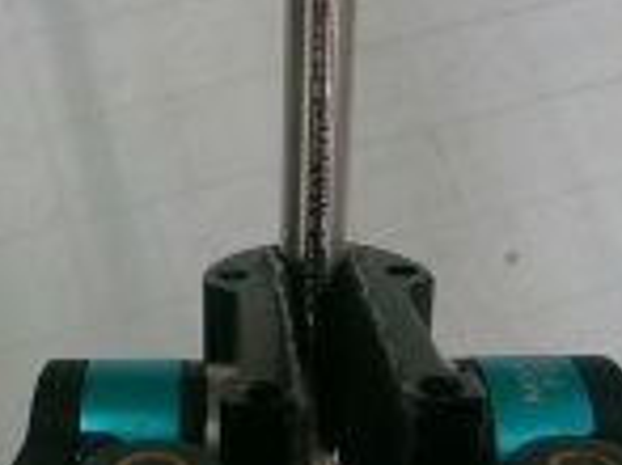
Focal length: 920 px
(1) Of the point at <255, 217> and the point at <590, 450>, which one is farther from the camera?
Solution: The point at <255, 217> is further away.
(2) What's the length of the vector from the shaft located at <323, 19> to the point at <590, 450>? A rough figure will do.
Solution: It comes to 5cm.
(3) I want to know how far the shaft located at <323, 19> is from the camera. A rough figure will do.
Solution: Somewhere near 9cm.
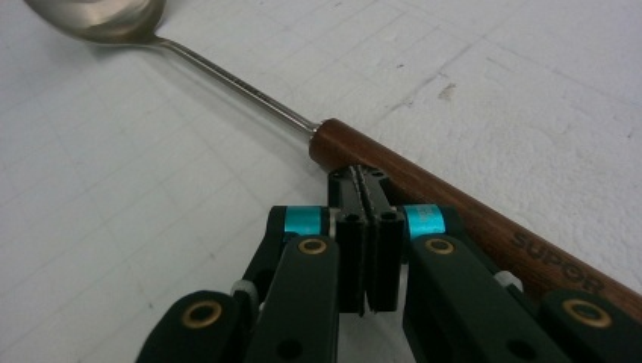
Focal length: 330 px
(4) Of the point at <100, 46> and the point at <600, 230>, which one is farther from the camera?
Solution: The point at <100, 46> is further away.
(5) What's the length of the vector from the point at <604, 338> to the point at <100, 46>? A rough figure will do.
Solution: It comes to 23cm.
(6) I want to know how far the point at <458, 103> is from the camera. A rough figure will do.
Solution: Somewhere near 13cm.
